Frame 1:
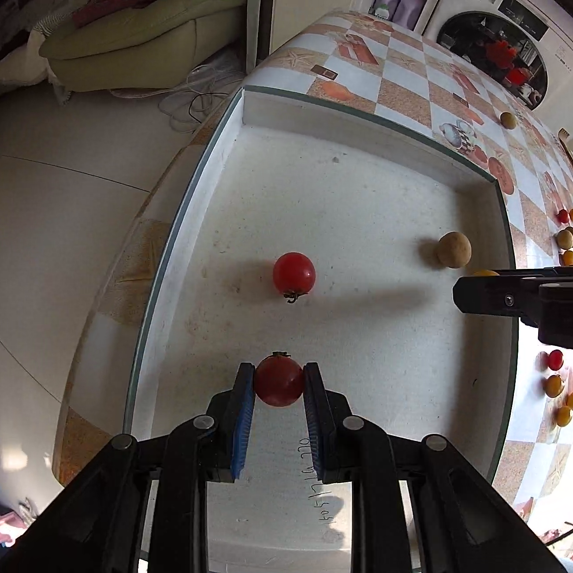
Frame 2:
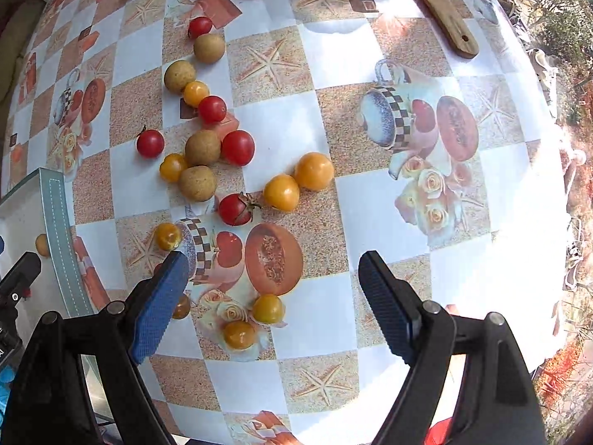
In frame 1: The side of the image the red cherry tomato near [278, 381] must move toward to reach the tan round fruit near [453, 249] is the right.
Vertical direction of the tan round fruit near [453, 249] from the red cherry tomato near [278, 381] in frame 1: up
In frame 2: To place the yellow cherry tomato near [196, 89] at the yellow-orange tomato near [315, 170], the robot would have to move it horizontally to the right in the image.
